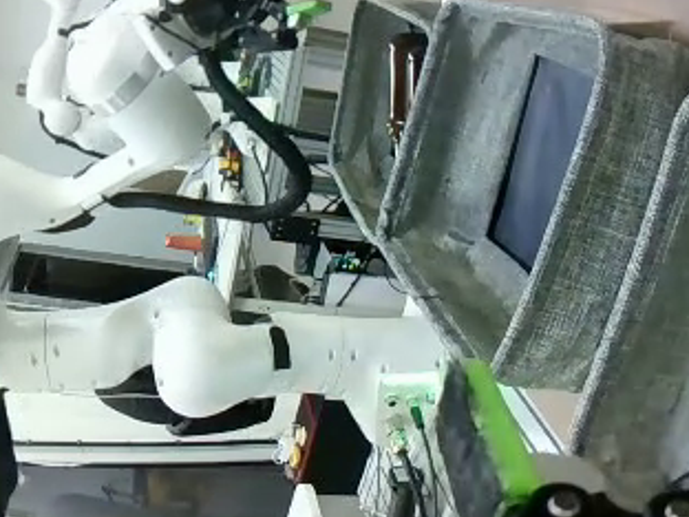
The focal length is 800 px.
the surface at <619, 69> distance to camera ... 0.403 metres
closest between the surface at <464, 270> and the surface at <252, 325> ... the surface at <464, 270>
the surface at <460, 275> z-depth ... 0.656 metres
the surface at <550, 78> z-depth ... 0.628 metres
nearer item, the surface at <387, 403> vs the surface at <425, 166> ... the surface at <425, 166>
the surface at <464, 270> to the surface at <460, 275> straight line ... 0.018 metres
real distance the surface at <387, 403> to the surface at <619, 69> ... 0.736 metres
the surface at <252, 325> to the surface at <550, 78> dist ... 0.547 metres
